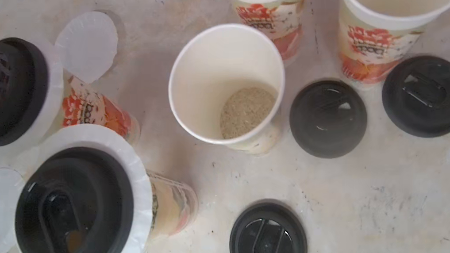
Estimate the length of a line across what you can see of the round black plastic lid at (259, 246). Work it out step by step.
True size ~ 8.7 cm
Opposite edges: (229, 246), (306, 246)
Apparent size = 306 - 229 = 77 px
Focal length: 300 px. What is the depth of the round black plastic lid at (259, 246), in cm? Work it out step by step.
Distance = focal length * true size / apparent size = 300 * 8.7 / 77 = 33.9 cm
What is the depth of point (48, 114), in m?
0.256
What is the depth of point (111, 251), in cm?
20.0
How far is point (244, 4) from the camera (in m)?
0.257
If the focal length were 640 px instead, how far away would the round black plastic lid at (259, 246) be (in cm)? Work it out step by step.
Distance = focal length * true size / apparent size = 640 * 8.7 / 77 = 72.3 cm
